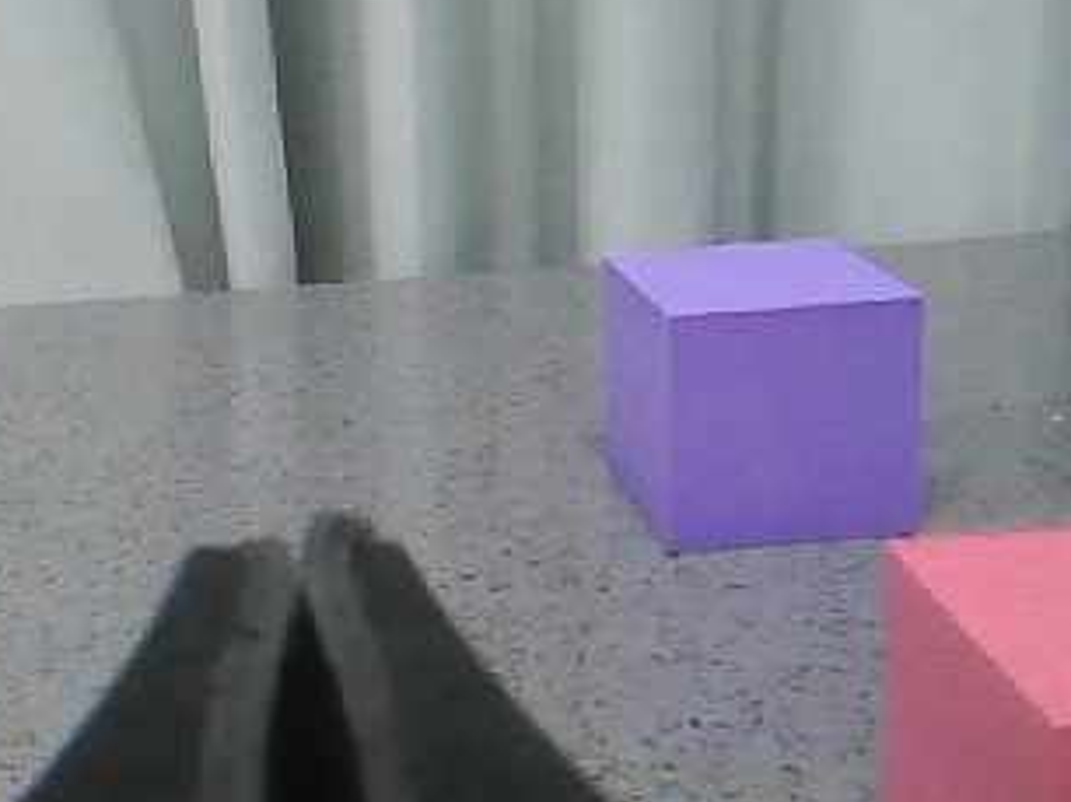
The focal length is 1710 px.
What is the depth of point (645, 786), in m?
0.317
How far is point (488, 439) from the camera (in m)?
0.497
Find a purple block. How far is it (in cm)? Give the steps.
Pixel: (764, 362)
Endpoints: (609, 397), (917, 389)
Span in the image = √((917 − 609)² + (397 − 389)²) = 308 px
True span ≈ 7.7 cm
Distance = focal length × true span ÷ span in the image = 1710 × 7.7 ÷ 308 = 42.8 cm
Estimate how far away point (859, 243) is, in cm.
69.3
